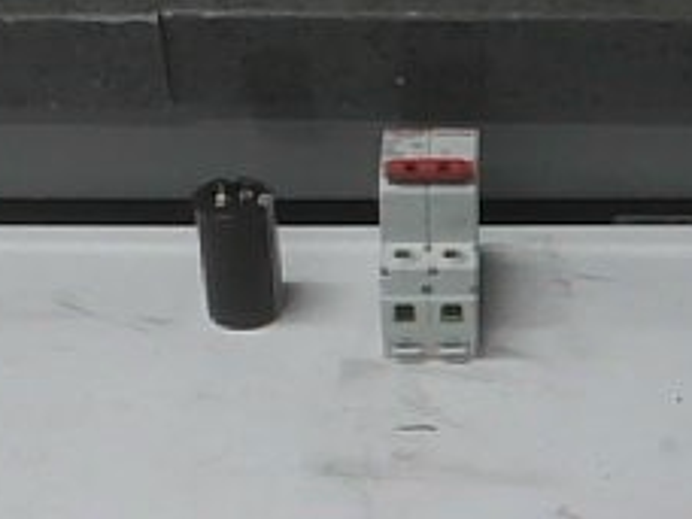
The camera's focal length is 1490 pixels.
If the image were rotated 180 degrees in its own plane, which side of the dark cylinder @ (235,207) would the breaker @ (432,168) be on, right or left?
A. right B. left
B
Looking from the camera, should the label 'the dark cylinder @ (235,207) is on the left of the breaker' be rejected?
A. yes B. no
B
